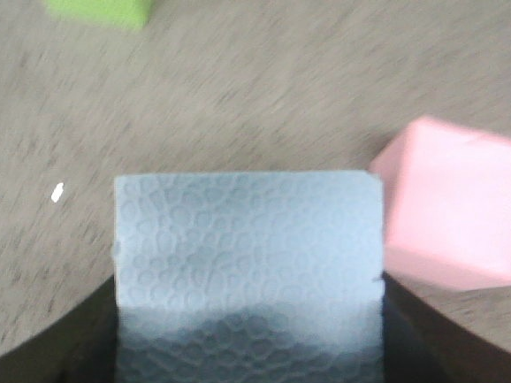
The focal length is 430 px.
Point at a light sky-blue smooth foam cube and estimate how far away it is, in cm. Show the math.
Pixel: (251, 287)
Edges: (117, 297), (381, 297)
Span in the image = 381 - 117 = 264 px
Actual span ≈ 5.6 cm
Depth = focal length * actual span / span in the image = 430 * 5.6 / 264 = 9.1 cm
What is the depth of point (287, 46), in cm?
27.2
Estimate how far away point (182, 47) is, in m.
0.27
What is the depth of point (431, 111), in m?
0.26
